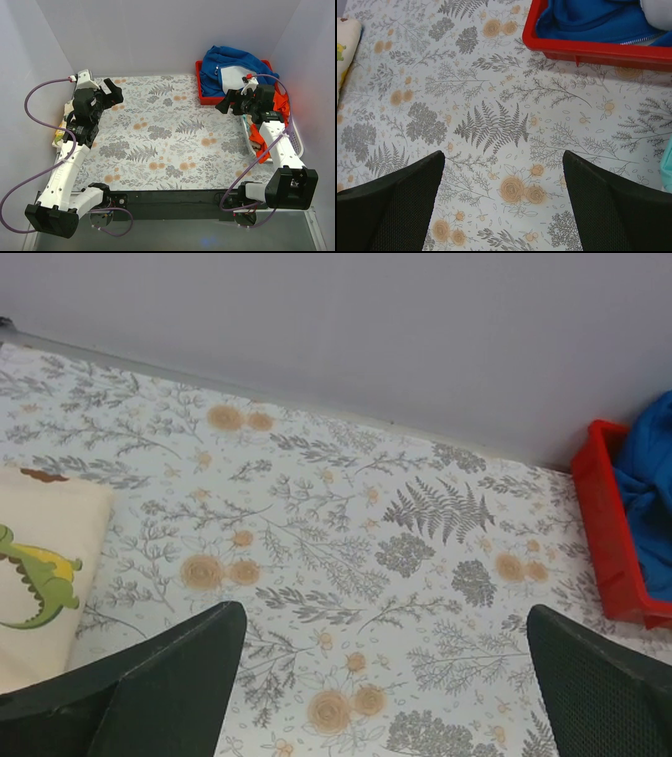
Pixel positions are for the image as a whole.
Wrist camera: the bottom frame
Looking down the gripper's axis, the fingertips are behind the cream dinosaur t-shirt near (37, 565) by 6.1 in.
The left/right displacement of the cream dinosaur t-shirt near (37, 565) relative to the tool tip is 11.0 in left.
